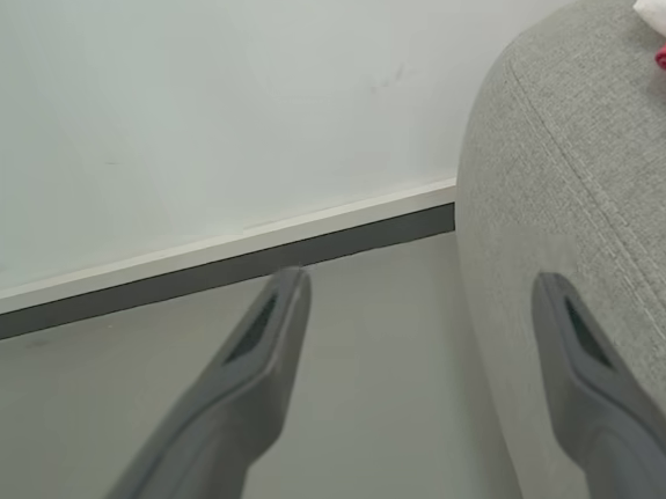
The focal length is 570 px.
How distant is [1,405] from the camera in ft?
2.175

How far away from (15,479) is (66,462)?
0.161 ft

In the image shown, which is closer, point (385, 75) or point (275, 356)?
point (275, 356)

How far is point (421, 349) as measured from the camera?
1.846 ft

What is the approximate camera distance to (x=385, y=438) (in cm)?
50.2

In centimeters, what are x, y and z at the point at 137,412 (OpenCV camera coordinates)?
(-19.4, 16.4, 60.4)

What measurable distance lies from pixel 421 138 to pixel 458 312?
0.188 m

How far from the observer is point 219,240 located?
0.667 m

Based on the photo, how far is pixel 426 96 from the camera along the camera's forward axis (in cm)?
56.0

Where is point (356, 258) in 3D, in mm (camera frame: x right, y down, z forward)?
(27, 11, 685)

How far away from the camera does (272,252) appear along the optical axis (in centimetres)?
67.7

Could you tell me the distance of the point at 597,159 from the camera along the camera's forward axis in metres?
0.187

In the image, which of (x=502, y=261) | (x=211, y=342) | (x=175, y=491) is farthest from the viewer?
(x=211, y=342)

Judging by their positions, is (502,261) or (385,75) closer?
(502,261)

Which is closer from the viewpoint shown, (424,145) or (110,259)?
(424,145)

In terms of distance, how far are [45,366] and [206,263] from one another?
0.690ft

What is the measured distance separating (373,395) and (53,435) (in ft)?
1.072

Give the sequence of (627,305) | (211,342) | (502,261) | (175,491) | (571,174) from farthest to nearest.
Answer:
(211,342) → (502,261) → (571,174) → (627,305) → (175,491)

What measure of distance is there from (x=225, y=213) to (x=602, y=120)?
50.4 centimetres

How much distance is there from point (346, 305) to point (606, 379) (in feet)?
1.840

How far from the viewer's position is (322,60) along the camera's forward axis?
1.768ft

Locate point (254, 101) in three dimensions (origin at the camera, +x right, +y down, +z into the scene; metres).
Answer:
(-0.075, -0.143, 0.564)

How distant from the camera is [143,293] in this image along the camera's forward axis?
2.343 ft
